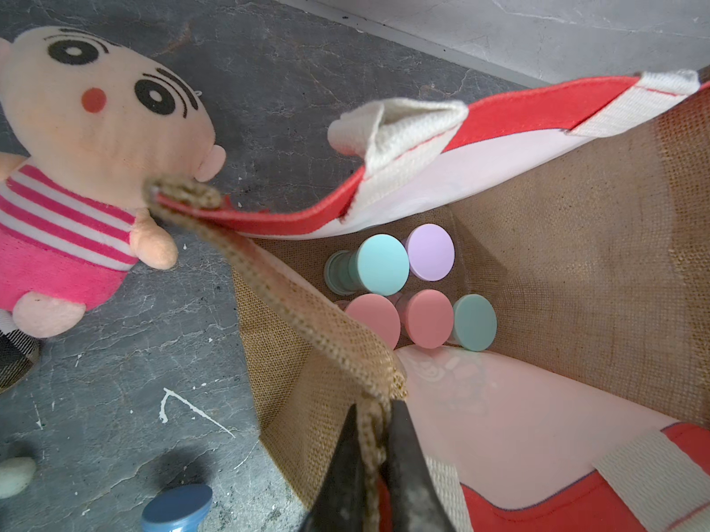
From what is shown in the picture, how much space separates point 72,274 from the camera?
20.1cm

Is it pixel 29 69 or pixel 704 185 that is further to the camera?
pixel 29 69

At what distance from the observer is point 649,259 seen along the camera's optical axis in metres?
0.165

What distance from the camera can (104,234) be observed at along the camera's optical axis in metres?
0.210

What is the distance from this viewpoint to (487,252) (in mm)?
285

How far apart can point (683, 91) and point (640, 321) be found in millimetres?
127

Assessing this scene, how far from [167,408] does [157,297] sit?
0.085 meters

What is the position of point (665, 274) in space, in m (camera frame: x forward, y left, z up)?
(0.159, -0.181, -0.005)

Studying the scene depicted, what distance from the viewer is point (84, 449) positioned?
243 millimetres

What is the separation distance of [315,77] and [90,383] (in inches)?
13.00

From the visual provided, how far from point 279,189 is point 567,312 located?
27.4 cm

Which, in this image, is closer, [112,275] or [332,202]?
[332,202]

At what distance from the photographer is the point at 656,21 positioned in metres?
0.364

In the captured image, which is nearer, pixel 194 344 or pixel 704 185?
pixel 704 185

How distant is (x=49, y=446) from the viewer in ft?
0.778

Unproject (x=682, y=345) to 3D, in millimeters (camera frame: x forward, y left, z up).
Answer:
(156, -186, -42)

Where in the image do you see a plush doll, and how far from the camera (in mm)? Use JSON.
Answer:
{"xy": [82, 176], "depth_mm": 194}

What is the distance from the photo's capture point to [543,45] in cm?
40.1
